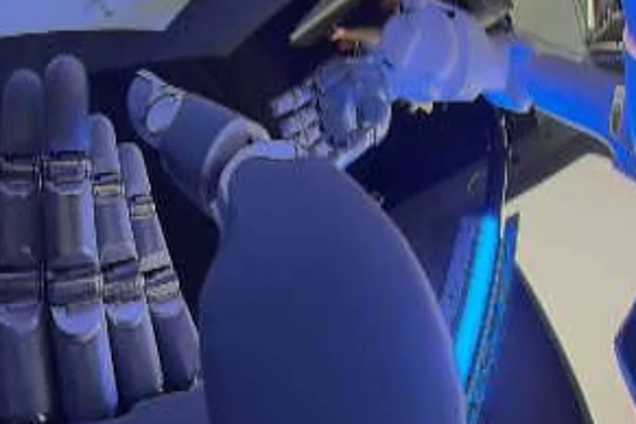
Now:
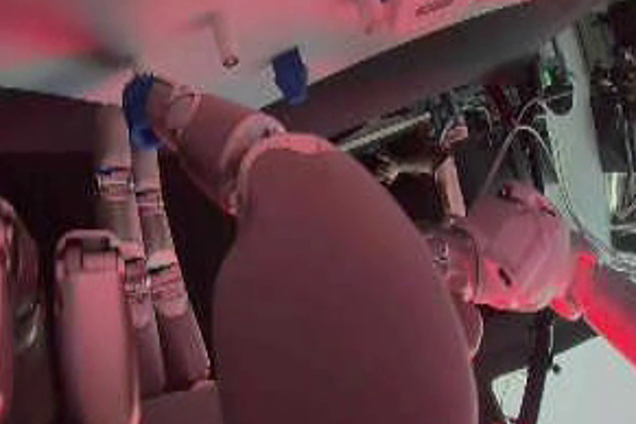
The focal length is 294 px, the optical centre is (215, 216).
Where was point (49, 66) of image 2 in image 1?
[55, 15]
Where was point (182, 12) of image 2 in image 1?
out of view
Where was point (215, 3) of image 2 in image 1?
out of view
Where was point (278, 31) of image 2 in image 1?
out of view
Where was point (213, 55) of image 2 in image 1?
out of view
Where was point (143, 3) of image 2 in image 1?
out of view
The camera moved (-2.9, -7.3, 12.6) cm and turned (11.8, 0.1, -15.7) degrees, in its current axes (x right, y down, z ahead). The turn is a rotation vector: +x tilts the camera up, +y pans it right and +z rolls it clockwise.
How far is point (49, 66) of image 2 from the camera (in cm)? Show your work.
In image 1: (55, 15)
Lens distortion: too large to triangulate
Estimated depth ≈ 10.7 cm
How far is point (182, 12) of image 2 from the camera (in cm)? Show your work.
In image 1: out of view, so can't triangulate
Estimated depth ≈ 10.8 cm
